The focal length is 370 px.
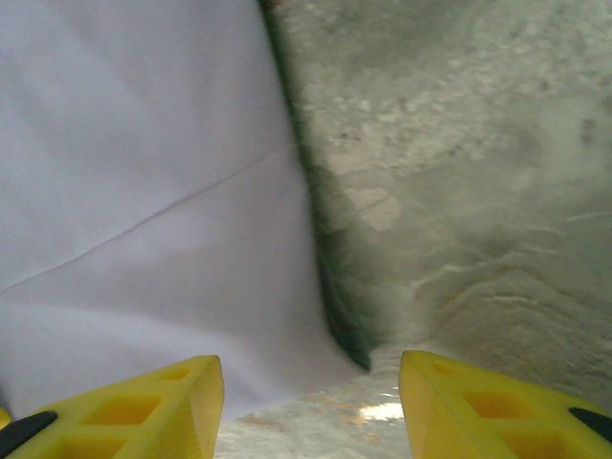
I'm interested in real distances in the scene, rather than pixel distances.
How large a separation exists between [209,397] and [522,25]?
0.347 feet

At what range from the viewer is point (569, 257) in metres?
0.081

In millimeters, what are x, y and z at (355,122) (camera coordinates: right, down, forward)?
(13, -30, 104)

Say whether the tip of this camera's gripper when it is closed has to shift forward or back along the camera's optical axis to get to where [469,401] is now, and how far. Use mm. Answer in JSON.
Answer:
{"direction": "back", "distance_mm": 22}

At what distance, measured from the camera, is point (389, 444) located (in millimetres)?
116

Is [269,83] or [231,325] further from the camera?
[231,325]

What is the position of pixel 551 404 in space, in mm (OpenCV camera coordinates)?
(43, 31, 64)

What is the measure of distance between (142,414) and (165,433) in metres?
0.016

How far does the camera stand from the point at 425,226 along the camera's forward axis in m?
0.098

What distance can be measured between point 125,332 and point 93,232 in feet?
0.183

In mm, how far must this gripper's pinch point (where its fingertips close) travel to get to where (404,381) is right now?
23

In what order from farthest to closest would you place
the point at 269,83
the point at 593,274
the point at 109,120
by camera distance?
the point at 109,120
the point at 269,83
the point at 593,274

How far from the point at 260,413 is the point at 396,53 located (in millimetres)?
136

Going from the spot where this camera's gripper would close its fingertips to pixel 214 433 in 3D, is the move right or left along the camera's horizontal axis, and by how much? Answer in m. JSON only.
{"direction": "left", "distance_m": 0.023}

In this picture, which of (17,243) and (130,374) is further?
(17,243)

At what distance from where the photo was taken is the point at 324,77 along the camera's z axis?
0.107 meters

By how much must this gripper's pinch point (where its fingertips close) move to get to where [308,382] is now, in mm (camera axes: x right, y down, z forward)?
(-1, 18, 37)

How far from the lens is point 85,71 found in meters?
0.176

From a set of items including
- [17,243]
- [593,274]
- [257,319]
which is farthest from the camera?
[17,243]

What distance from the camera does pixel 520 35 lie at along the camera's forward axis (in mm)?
79

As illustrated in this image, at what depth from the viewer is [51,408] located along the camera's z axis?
0.067 metres

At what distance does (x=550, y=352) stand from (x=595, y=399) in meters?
0.013

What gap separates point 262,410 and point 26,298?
0.230m

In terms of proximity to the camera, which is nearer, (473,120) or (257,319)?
(473,120)

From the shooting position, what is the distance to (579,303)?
0.267 ft

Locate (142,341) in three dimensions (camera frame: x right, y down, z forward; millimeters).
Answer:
(-84, 57, 189)

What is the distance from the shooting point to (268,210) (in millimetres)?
127
